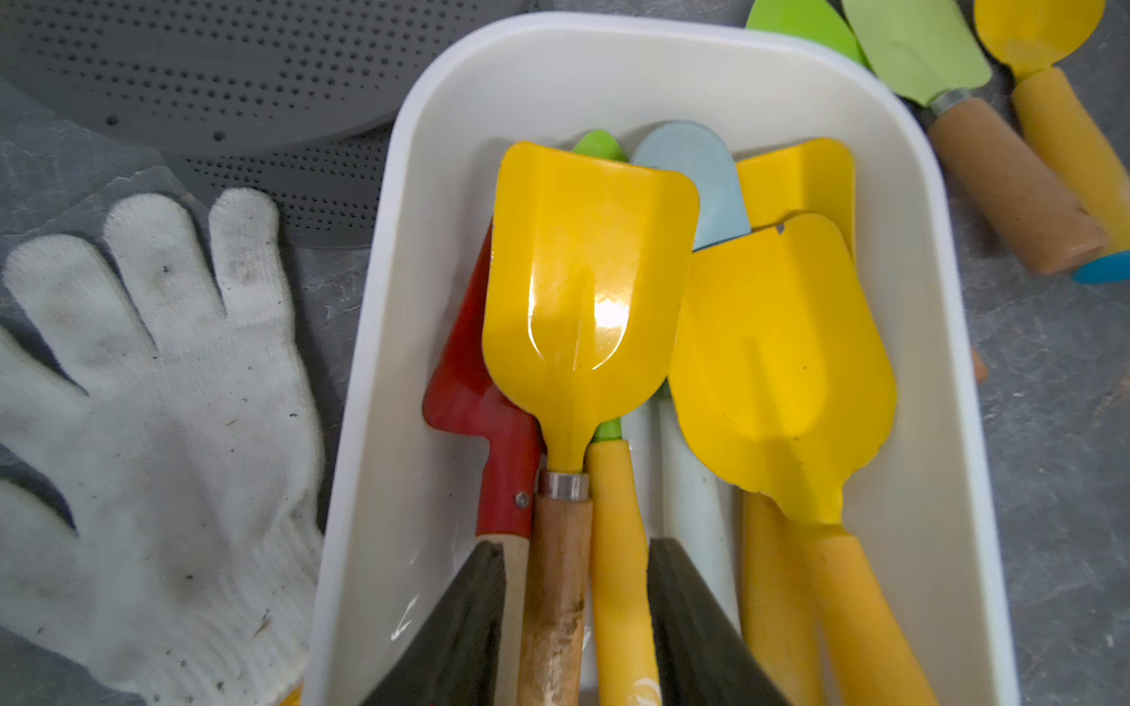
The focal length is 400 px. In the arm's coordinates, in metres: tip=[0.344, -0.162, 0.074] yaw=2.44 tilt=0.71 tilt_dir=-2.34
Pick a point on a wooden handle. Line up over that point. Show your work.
Wooden handle: pixel (558, 577)
Spot straight below the gripper: (565, 534)
Offset right in the image ~ -0.002 m
Offset up in the image ~ -0.013 m
Image right, in the arm's axes = (cos(yaw), sin(yaw)) = (cos(2.44), sin(2.44)) = (-0.764, 0.645)
Image up, in the arm's axes = (-sin(yaw), cos(yaw)) = (-0.645, -0.764)
Move = offset right * image right + offset up * image up = -0.002 * (-0.764, 0.645) + (-0.013) * (-0.645, -0.764) = (0.010, 0.009) m
Target = tip + move = (0.344, -0.162) + (0.010, 0.009) = (0.354, -0.153) m
Length of the move = sqrt(0.010**2 + 0.009**2) = 0.013 m
Already lined up (within 0.02 m)? 0.013 < 0.02, so yes
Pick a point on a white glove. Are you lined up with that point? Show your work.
White glove: pixel (153, 398)
Spot straight below the gripper: (565, 534)
Offset right in the image ~ -0.156 m
Offset up in the image ~ 0.042 m
Image right, in the arm's axes = (cos(yaw), sin(yaw)) = (cos(2.44), sin(2.44)) = (-0.764, 0.645)
Image up, in the arm's axes = (-sin(yaw), cos(yaw)) = (-0.645, -0.764)
Move = offset right * image right + offset up * image up = -0.156 * (-0.764, 0.645) + 0.042 * (-0.645, -0.764) = (0.092, -0.133) m
Target = tip + move = (0.344, -0.162) + (0.092, -0.133) = (0.436, -0.295) m
Length of the move = sqrt(0.092**2 + (-0.133)**2) = 0.162 m
Lined up (within 0.02 m)? 0.162 >= 0.02, so no
